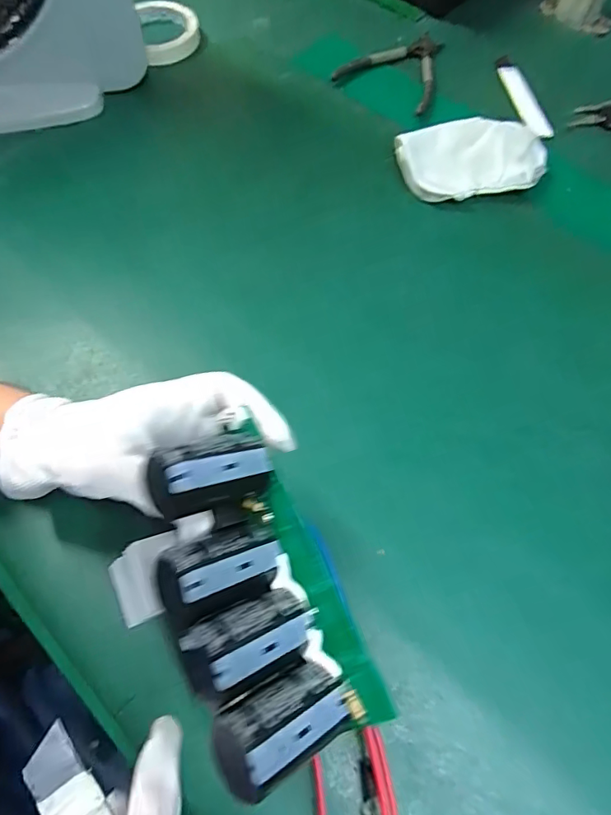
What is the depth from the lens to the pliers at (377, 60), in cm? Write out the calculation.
Edge pixels: (335, 70), (428, 109)
Real size parallel to the image plane ≈ 11.1 cm
Apparent size = sqrt((428 - 335)^2 + (109 - 70)^2) = 101 px
Focal length ≈ 480 px
Distance from the camera = focal length * real size / apparent size = 480 * 11.1 / 101 = 52.8 cm
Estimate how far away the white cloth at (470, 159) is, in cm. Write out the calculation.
Edge pixels: (399, 170), (545, 146)
Real size parallel to the image plane ≈ 13.9 cm
Apparent size = sqrt((545 - 399)^2 + (170 - 146)^2) = 148 px
Distance from the camera = focal length * real size / apparent size = 480 * 13.9 / 148 = 45.1 cm
